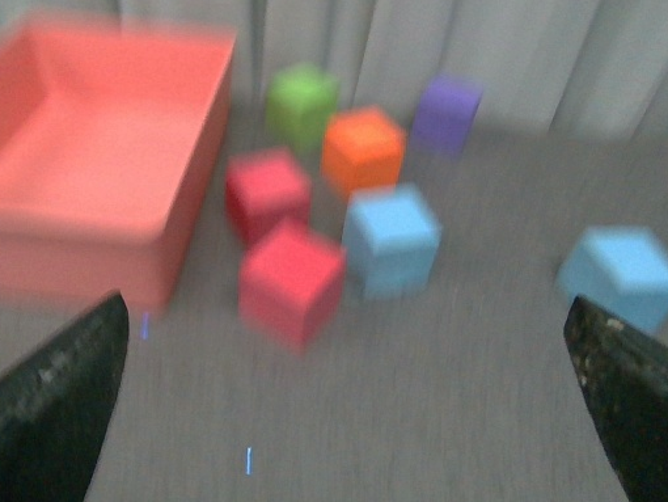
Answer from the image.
How far off is the light-blue foam cube near (618, 266) from whoever took this picture?
40.8 cm
How far do the arm's fingertips sit from the orange foam cube near (363, 155)?
41.8 cm
Q: lateral offset of the light-blue foam cube near (618, 266) from the end effector's fingertips.
Right 24.6 cm
